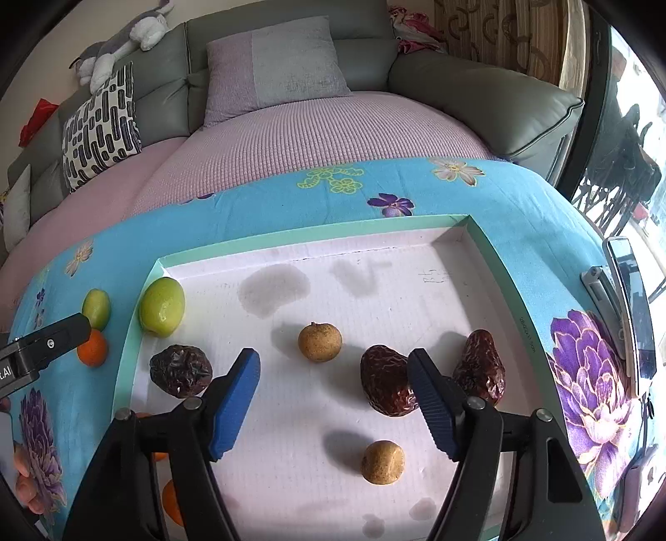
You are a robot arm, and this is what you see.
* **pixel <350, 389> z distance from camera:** 0.148 m.
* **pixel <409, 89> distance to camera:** 0.555 m.
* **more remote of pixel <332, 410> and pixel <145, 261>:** Pixel <145, 261>.
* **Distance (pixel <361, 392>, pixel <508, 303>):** 0.123 m.
